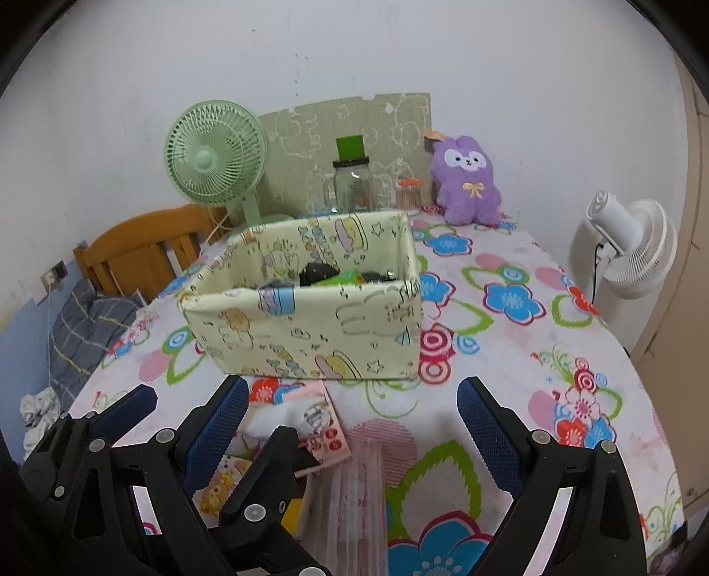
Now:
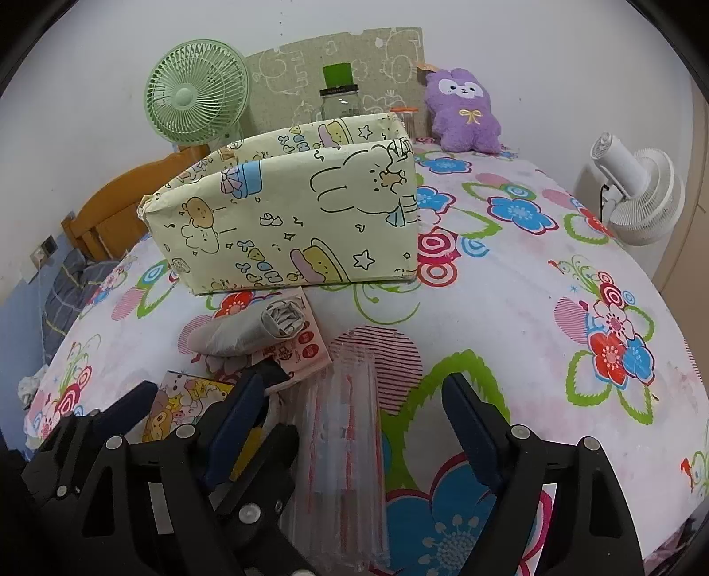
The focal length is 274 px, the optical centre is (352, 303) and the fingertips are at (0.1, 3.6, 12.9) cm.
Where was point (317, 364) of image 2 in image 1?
[340, 456]
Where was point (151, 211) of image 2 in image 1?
[191, 309]
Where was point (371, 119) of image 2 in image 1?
[383, 216]
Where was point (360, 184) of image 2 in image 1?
[376, 316]
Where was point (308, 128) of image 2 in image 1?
[325, 222]
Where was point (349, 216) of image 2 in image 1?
[366, 337]
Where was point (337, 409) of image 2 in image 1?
[355, 486]
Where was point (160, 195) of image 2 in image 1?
[199, 296]
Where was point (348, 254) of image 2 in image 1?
[362, 362]
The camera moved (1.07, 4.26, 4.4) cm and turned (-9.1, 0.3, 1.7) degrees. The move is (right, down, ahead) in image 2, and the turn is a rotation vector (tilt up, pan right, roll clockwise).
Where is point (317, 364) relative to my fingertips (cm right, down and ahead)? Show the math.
Match in image 1: (340, 456)
Lens distortion: too large to triangulate
Estimated depth ≈ 12.2 cm
Right of the camera = (x - centre x) * depth / focal length = (317 - 352) * 12.2 / 274 = -1.6 cm
Down from the camera = (y - centre y) * depth / focal length = (364 - 303) * 12.2 / 274 = 2.7 cm
From the fingertips = (right, down, depth) - fingertips = (-1.6, 2.7, 12.2) - (0.1, 3.6, 12.9) = (-1.7, -0.9, -0.7) cm
Between the fingers? yes
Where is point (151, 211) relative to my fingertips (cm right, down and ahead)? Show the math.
Match in image 1: (191, 309)
Lens distortion: too large to triangulate
Estimated depth ≈ 14.5 cm
Right of the camera ≈ -14.0 cm
Down from the camera ≈ -6.4 cm
From the fingertips = (right, down, depth) - fingertips = (-14.0, -6.4, 14.5) - (0.1, 3.6, 12.9) = (-14.1, -10.0, 1.6) cm
Between the fingers? no
